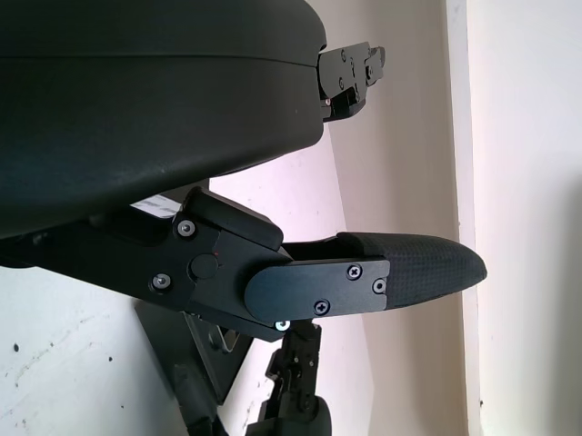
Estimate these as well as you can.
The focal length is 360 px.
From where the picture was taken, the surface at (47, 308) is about 16 cm away.
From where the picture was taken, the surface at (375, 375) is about 60 cm away.
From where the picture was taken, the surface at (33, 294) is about 16 cm away.
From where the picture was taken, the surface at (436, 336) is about 53 cm away.
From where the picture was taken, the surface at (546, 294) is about 44 cm away.
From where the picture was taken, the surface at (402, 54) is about 42 cm away.
